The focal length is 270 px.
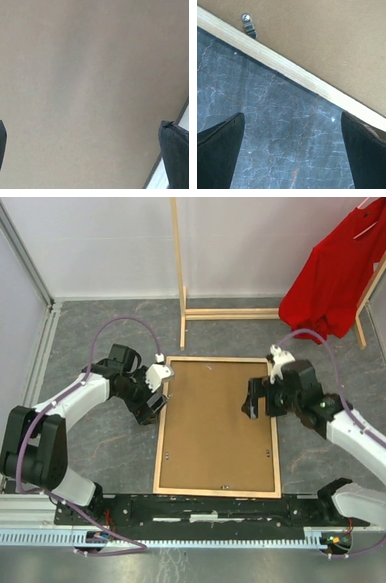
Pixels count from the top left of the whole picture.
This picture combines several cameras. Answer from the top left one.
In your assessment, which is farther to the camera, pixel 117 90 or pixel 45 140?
pixel 45 140

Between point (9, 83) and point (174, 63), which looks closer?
point (174, 63)

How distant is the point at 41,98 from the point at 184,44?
143 millimetres

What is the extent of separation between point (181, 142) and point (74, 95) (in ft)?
0.512

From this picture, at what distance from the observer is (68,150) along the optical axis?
0.270 meters

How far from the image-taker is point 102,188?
0.263 meters

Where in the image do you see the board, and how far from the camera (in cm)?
(71, 39), 25.8 cm

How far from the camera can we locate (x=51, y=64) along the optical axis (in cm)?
26.6

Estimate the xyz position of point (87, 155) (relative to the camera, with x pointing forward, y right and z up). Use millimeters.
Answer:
(264, -7, -60)

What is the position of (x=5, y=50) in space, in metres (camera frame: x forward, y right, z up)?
(0.279, -0.093, 0.046)

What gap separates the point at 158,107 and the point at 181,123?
0.93 inches

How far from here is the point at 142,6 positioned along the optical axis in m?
0.237

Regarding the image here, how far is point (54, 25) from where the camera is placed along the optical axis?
0.261 m

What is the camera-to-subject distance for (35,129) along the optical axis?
10.95 inches

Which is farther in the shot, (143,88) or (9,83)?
(9,83)

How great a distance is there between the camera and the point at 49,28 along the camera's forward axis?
0.862 ft

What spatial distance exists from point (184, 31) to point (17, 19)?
159mm

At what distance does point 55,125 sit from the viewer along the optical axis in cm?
27.1
